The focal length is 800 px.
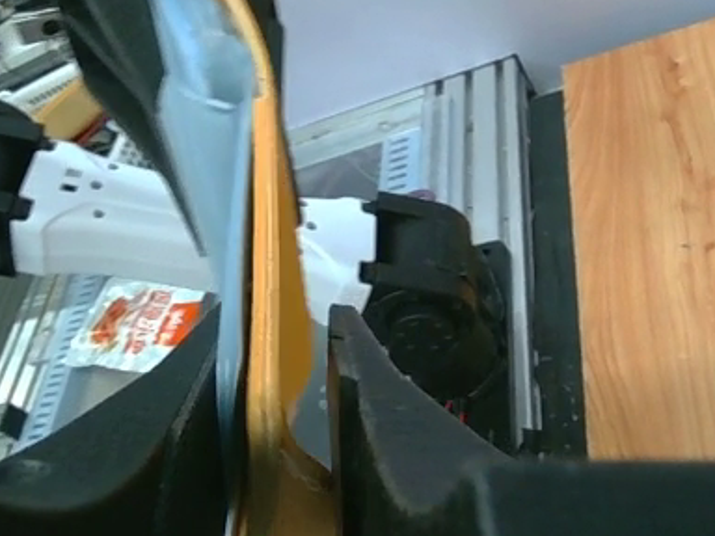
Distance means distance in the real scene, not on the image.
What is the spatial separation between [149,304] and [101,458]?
71.4cm

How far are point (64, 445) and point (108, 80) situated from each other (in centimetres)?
15.9

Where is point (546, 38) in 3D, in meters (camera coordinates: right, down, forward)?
(0.165, -0.202, 0.698)

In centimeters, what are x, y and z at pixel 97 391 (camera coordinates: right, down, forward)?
(-24.4, 11.5, 74.8)

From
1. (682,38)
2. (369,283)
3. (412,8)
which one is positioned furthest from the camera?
(412,8)

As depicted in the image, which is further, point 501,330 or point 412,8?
point 412,8

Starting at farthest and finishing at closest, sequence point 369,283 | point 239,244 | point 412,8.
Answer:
point 412,8, point 369,283, point 239,244

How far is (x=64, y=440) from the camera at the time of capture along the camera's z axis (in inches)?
3.27

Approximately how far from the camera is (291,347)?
4.94 inches

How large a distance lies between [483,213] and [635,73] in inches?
6.55

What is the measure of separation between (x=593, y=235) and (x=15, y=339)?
62.6 centimetres

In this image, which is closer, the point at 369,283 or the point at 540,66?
the point at 369,283

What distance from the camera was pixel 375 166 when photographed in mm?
734

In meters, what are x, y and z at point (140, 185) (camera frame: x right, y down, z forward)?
(-0.120, -0.046, 0.435)

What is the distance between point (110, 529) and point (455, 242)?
42.3cm

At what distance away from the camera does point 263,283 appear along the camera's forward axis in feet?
0.41

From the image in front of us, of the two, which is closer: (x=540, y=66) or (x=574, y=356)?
(x=574, y=356)

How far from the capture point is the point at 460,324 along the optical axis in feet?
1.51

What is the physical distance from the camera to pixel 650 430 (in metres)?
0.48

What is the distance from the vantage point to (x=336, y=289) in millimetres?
444

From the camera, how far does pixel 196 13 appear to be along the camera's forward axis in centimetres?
15.6

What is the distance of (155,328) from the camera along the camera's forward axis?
74.4 centimetres

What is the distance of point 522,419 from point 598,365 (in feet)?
0.19
